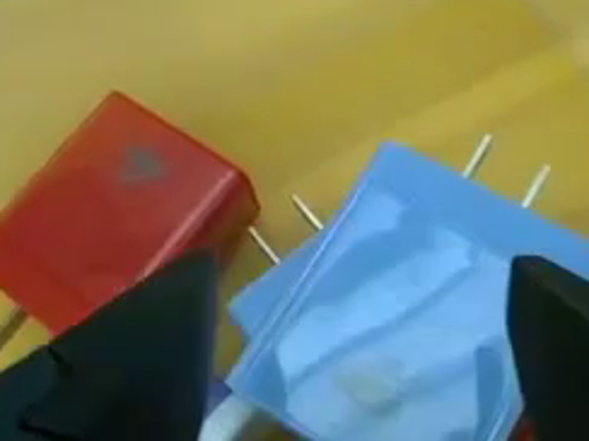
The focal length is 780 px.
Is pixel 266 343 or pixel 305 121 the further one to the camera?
pixel 305 121

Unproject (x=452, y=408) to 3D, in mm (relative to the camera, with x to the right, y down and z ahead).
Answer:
(26, 31, 133)

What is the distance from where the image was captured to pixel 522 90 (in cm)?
21.4

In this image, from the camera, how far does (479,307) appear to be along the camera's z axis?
0.450ft

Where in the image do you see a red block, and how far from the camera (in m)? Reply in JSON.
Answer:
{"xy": [112, 210], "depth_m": 0.181}

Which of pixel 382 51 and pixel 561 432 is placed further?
pixel 382 51

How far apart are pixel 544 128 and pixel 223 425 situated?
11.5 cm

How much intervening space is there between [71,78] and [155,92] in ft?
0.085

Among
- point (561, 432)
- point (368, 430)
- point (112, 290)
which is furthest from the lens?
point (112, 290)

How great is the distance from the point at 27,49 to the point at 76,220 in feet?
0.144

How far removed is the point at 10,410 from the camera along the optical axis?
64mm

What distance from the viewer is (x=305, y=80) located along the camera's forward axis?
0.727 feet

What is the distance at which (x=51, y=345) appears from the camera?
0.076 meters

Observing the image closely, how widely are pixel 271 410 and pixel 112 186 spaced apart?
72 mm

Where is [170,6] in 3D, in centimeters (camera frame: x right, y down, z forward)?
(-3.2, -5.5, 19.4)

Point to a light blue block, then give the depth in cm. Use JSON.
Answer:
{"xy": [382, 321], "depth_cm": 13.8}

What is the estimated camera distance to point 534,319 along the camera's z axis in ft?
0.318

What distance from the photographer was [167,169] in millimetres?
184

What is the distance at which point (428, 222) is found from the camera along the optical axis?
0.144m
